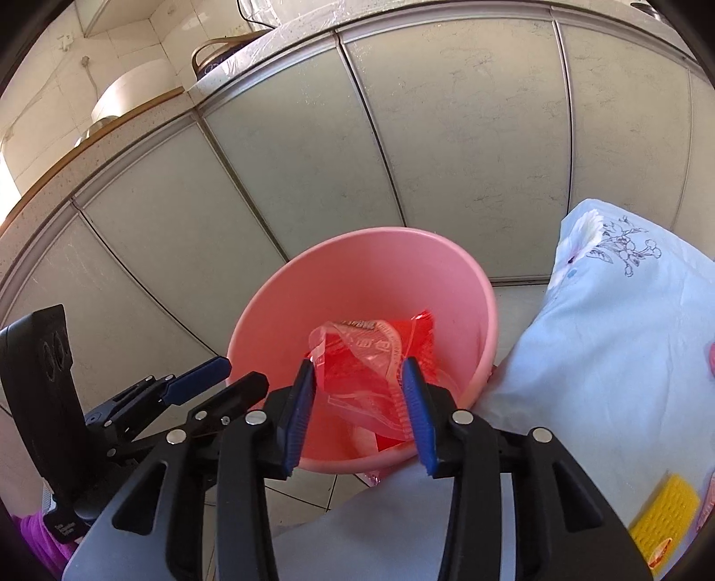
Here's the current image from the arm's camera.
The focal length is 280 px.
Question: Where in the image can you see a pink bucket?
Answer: (492, 313)

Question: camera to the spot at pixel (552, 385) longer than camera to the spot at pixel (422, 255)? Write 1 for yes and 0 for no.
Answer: 0

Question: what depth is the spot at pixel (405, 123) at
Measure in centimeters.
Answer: 44.0 cm

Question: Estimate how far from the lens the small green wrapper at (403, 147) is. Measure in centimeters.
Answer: not found

